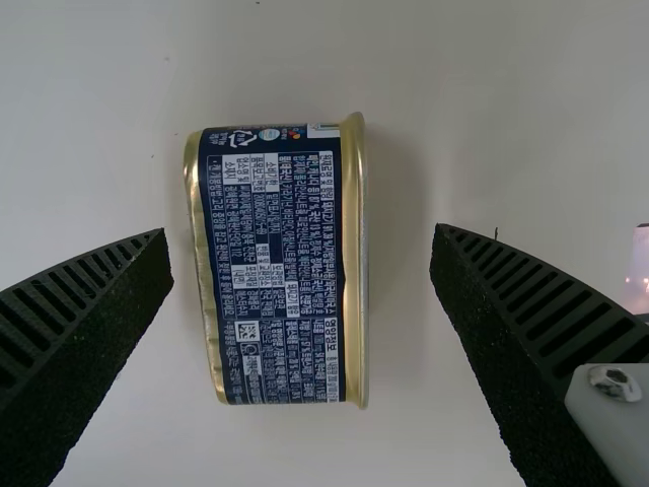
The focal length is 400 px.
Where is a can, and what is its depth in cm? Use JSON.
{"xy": [278, 192], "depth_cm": 11.2}
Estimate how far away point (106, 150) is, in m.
0.153
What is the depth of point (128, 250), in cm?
10.4
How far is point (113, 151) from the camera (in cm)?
15.3
